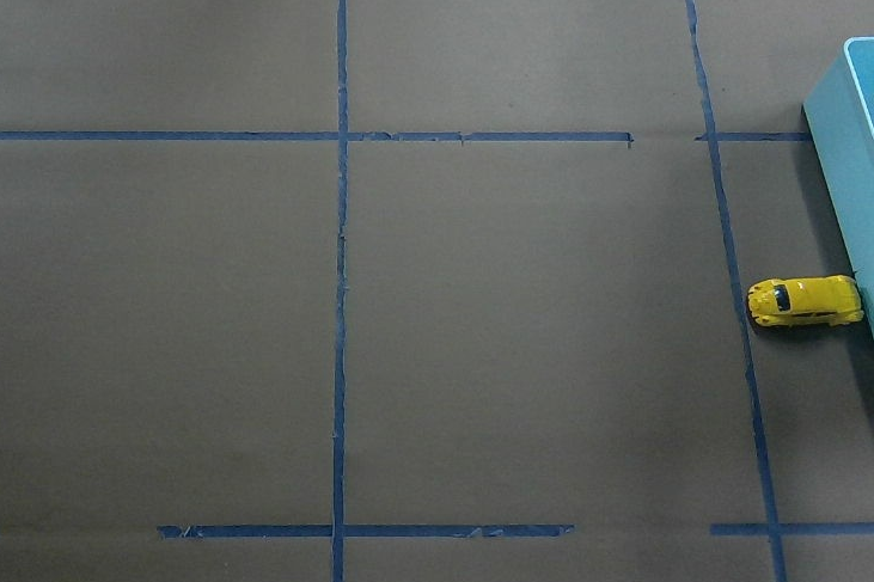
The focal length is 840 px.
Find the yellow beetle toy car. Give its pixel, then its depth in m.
(826, 299), 0.798 m
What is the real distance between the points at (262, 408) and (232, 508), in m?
0.094
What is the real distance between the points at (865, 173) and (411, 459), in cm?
51.5
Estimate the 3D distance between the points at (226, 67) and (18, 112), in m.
0.228
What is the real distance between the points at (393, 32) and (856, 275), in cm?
54.2
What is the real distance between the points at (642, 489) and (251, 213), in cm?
46.2
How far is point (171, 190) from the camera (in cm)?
87.4
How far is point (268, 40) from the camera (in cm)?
94.1
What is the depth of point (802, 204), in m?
0.871
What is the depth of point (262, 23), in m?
0.946
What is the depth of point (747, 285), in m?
0.838
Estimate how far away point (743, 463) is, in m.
0.785
